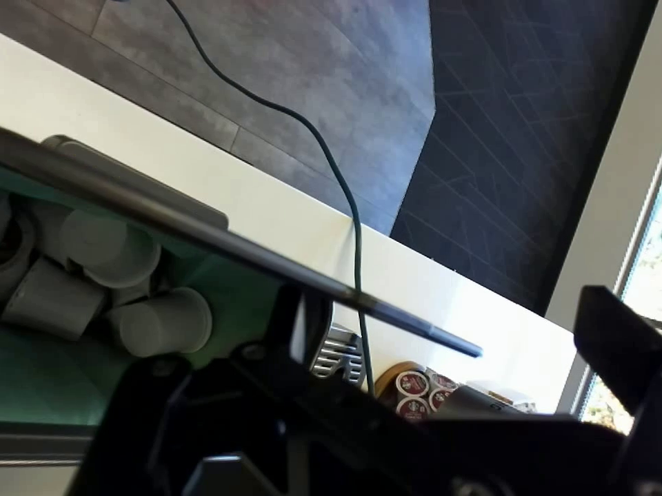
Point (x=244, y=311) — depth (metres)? 0.354 metres
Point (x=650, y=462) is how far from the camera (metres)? 0.073 metres
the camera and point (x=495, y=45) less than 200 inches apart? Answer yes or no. yes
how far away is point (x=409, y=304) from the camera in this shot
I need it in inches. 30.9 inches
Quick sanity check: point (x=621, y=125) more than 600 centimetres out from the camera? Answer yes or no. no
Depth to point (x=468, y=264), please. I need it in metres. 2.779 metres
